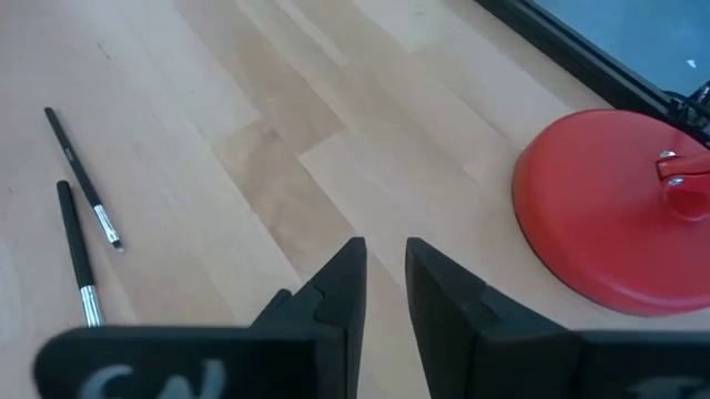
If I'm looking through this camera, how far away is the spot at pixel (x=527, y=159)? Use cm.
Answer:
Estimated at 25.7 centimetres.
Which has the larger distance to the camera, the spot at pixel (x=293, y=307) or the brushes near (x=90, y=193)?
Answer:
The farther one is the brushes near (x=90, y=193).
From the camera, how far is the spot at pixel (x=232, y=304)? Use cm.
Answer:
The depth is 22.3 centimetres.
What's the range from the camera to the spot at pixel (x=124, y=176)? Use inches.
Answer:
Maybe 10.2 inches.
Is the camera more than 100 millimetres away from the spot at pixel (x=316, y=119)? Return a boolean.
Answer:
True
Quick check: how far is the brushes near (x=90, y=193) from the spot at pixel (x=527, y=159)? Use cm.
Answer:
30.8 centimetres
